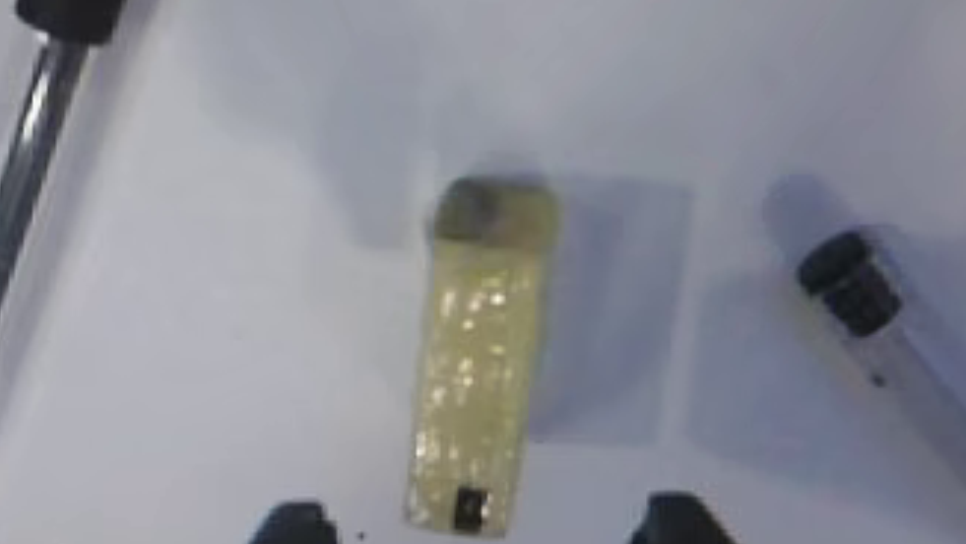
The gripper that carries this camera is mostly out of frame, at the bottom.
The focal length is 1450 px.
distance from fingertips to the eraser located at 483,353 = 0.027 metres
